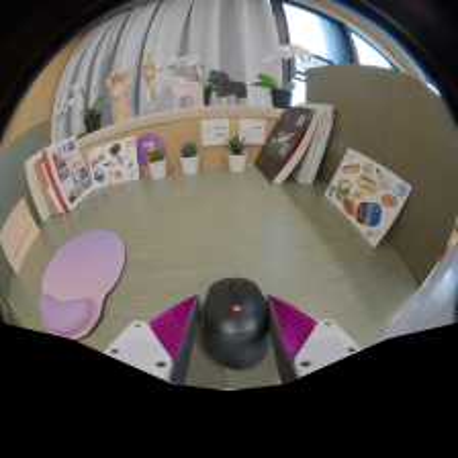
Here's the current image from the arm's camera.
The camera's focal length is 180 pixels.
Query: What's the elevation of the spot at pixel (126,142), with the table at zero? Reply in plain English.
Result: The spot at pixel (126,142) is 13.6 cm above the table.
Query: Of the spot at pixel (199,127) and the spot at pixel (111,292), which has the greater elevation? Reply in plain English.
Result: Of the spot at pixel (199,127) and the spot at pixel (111,292), the spot at pixel (199,127) is higher.
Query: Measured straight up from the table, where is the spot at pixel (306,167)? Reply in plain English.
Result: Measured up from the table, the spot at pixel (306,167) is at 5.1 cm.
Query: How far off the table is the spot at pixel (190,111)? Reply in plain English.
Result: Measured up from the table, the spot at pixel (190,111) is at 19.8 cm.
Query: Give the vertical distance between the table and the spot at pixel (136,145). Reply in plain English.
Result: Measured up from the table, the spot at pixel (136,145) is at 11.4 cm.
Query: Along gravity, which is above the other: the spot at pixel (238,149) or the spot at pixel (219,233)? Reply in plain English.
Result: Of the spot at pixel (238,149) and the spot at pixel (219,233), the spot at pixel (238,149) is higher.
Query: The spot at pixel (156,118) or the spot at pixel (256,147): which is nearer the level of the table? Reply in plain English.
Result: Of the spot at pixel (156,118) and the spot at pixel (256,147), the spot at pixel (256,147) is lower.
